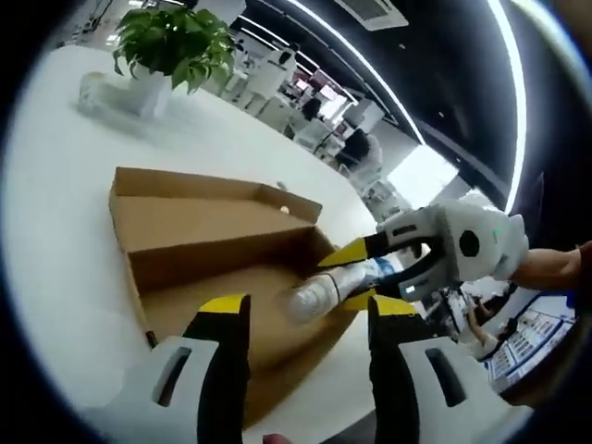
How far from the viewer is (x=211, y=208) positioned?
0.260 meters

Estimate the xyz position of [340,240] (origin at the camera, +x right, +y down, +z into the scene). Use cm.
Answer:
(11.2, 8.2, 58.3)

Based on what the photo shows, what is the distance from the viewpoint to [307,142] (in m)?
3.037

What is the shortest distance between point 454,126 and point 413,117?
62.59 inches

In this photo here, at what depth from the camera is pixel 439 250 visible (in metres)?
0.155

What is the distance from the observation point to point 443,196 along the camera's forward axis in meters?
4.298

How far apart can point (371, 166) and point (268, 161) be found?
2.923 meters

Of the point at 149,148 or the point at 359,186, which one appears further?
the point at 359,186

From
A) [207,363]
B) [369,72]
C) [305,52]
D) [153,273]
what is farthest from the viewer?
[305,52]

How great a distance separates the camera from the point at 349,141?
345.3 centimetres

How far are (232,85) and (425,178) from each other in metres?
5.280

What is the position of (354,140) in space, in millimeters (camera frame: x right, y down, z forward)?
(945, -1373, 3389)

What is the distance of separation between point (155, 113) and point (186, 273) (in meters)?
0.451

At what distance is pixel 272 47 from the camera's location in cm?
434.6

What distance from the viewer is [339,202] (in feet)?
2.802

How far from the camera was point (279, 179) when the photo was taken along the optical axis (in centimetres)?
59.4

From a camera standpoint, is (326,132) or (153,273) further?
(326,132)
